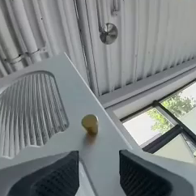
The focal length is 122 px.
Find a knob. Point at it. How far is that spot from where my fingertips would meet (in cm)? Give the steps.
Where the fingertips would meet: pixel (108, 147), depth ≈ 11.0 cm
Knob: pixel (90, 124), depth ≈ 13.7 cm
Forward = object depth − fingertip depth = 13.7 − 11.0 = 2.7 cm
Right of the fingertips ≈ -1.9 cm
Down from the fingertips ≈ -1.6 cm
Total distance = √(forward² + right² + down²) = √(2.7² + (-1.9)² + (-1.6)²) = 3.7 cm
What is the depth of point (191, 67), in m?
2.574
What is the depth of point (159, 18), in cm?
165.7
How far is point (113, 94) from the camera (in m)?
2.048
